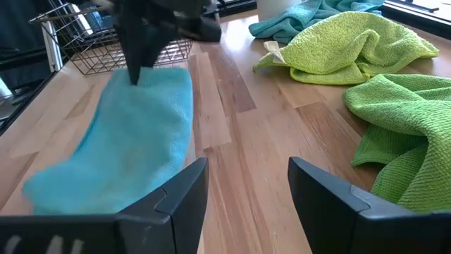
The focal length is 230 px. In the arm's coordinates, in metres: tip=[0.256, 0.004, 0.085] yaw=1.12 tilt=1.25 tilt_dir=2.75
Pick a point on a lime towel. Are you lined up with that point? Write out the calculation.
Lime towel: at (402, 102)
Spot straight below the gripper: (266, 253)
Gap right in the image ≈ 0.132 m
Gap up in the image ≈ 0.093 m
Image right, in the arm's axes = (cos(yaw), sin(yaw)) = (cos(1.12), sin(1.12)) = (0.436, 0.900)
Image up, in the arm's axes = (-sin(yaw), cos(yaw)) = (-0.900, 0.436)
Move = gap right × image right + gap up × image up = 0.132 × (0.436, 0.900) + 0.093 × (-0.900, 0.436) = (-0.026, 0.159) m
Goal = tip + move = (0.256, 0.004) + (-0.026, 0.159) = (0.230, 0.163) m
Distance to move = √((-0.026)² + 0.159²) = 0.161 m
Lined up (within 0.02 m)? 0.161 ≥ 0.02, so no
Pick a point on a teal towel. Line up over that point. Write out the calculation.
Teal towel: at (282, 27)
Spot straight below the gripper: (266, 253)
Gap right in the image ≈ 0.080 m
Gap up in the image ≈ 0.375 m
Image right, in the arm's axes = (cos(yaw), sin(yaw)) = (cos(1.12), sin(1.12)) = (0.436, 0.900)
Image up, in the arm's axes = (-sin(yaw), cos(yaw)) = (-0.900, 0.436)
Move = gap right × image right + gap up × image up = 0.080 × (0.436, 0.900) + 0.375 × (-0.900, 0.436) = (-0.303, 0.236) m
Goal = tip + move = (0.256, 0.004) + (-0.303, 0.236) = (-0.047, 0.240) m
Distance to move = √((-0.303)² + 0.236²) = 0.384 m
Lined up already (within 0.02 m)? 0.384 ≥ 0.02, so no
